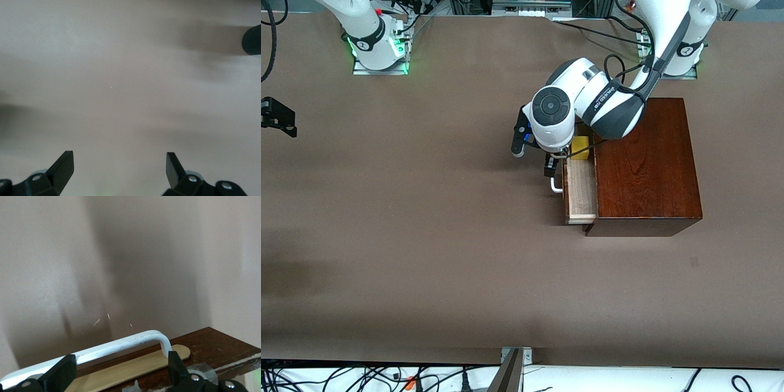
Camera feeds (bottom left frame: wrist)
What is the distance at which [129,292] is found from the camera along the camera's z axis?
0.977 feet

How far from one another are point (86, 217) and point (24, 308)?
184mm

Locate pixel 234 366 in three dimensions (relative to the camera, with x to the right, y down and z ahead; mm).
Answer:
(110, 76, 169)

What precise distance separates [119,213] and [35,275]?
0.176 meters

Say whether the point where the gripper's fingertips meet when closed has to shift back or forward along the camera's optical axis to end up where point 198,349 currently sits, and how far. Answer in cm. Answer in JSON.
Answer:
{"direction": "forward", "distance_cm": 3.7}

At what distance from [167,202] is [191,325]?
24.7cm

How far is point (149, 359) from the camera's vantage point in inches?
7.24

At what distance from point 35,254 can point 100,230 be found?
113 mm

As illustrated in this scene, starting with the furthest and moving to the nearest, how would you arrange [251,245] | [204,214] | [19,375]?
1. [251,245]
2. [204,214]
3. [19,375]

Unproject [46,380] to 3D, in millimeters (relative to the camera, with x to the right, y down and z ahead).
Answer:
(-58, 58, 107)

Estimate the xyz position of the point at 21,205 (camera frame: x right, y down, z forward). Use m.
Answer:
(-0.167, -0.136, 0.237)

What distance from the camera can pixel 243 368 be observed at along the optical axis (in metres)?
0.170

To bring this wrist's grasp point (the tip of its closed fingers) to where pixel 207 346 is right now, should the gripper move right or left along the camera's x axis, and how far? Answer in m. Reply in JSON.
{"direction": "right", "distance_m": 0.109}

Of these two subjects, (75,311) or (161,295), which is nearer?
(75,311)

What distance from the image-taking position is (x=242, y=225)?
1.067ft

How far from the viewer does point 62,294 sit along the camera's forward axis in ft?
0.894

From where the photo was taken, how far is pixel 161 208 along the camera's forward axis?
0.283 m

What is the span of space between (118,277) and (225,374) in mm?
208

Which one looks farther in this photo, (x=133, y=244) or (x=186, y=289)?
(x=186, y=289)

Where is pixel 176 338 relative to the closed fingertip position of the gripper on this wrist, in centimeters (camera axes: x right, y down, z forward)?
(7.6, 0.1, 6.9)

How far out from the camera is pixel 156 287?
307 mm

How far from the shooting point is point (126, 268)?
0.289 m

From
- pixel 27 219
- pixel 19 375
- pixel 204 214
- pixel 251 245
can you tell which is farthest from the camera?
pixel 251 245

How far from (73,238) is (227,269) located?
311mm

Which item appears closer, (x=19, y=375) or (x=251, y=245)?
(x=19, y=375)

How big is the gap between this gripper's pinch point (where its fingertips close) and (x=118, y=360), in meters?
0.043

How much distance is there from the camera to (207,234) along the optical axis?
31.2cm
